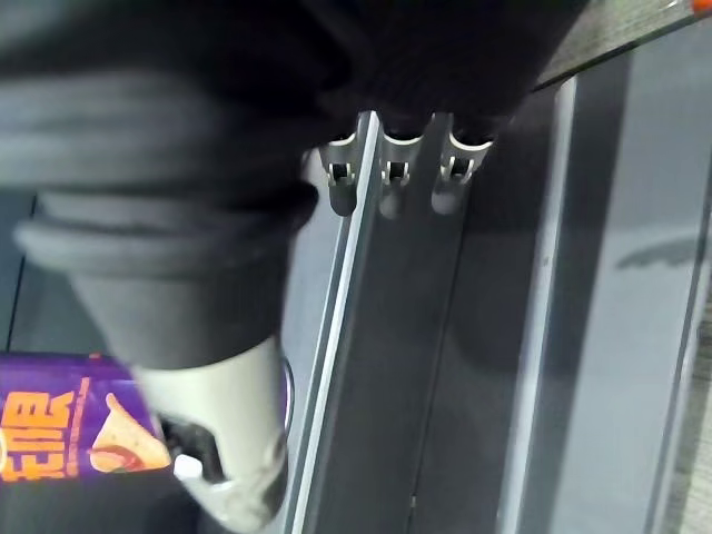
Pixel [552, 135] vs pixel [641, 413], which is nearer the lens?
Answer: Pixel [641, 413].
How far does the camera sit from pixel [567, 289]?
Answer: 450mm.
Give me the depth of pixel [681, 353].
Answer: 354mm.
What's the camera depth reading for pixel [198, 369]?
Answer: 74mm.
